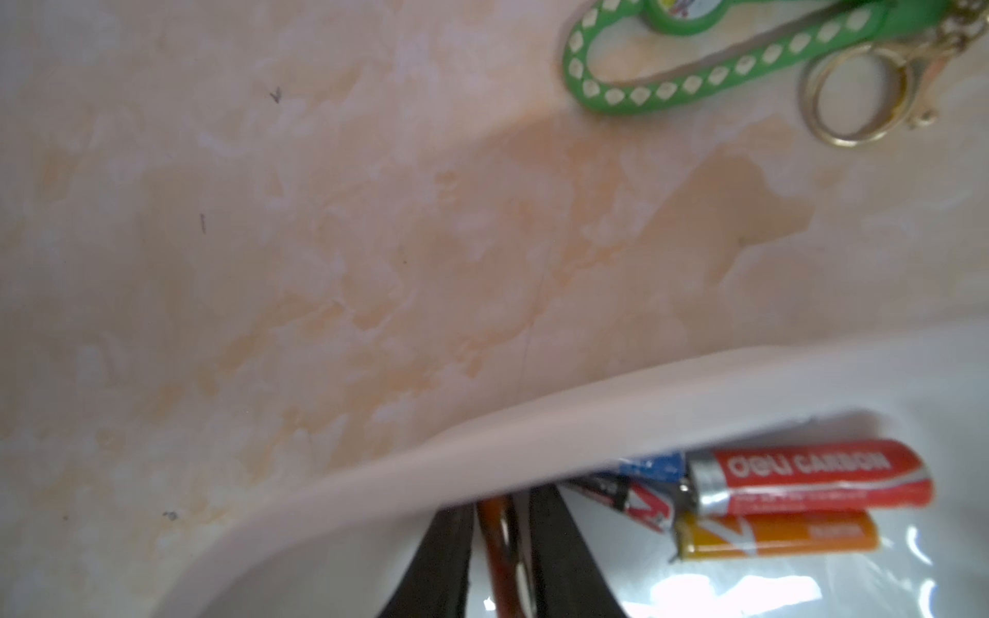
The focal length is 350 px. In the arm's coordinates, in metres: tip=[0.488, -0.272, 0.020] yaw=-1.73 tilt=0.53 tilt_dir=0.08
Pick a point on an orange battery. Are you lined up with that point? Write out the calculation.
Orange battery: at (781, 533)
Where the gripper would land: (499, 501)
Error right in the picture ≈ 0.068 m
Error up in the picture ≈ -0.002 m
Picture right, in the arm's axes = (cos(yaw), sin(yaw)) = (cos(-1.73), sin(-1.73)) = (-0.159, -0.987)
Picture up, in the arm's axes = (-sin(yaw), cos(yaw)) = (0.987, -0.159)
Move = error right × picture right + error up × picture up = 0.068 × (-0.159, -0.987) + (-0.002) × (0.987, -0.159) = (-0.013, -0.067) m
Goal = tip + move = (0.488, -0.272) + (-0.013, -0.067) = (0.475, -0.339) m
Length of the move = √((-0.013)² + (-0.067)²) = 0.068 m
Lined up (within 0.02 m)? 0.068 ≥ 0.02, so no
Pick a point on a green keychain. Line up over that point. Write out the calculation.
Green keychain: at (863, 22)
Where the gripper would land: (499, 501)
Error right in the picture ≈ 0.092 m
Error up in the picture ≈ 0.116 m
Picture right, in the arm's axes = (cos(yaw), sin(yaw)) = (cos(-1.73), sin(-1.73)) = (-0.159, -0.987)
Picture up, in the arm's axes = (-sin(yaw), cos(yaw)) = (0.987, -0.159)
Move = error right × picture right + error up × picture up = 0.092 × (-0.159, -0.987) + 0.116 × (0.987, -0.159) = (0.100, -0.109) m
Goal = tip + move = (0.488, -0.272) + (0.100, -0.109) = (0.588, -0.381) m
Length of the move = √(0.100² + (-0.109)²) = 0.148 m
Already lined up (within 0.02 m)? 0.148 ≥ 0.02, so no
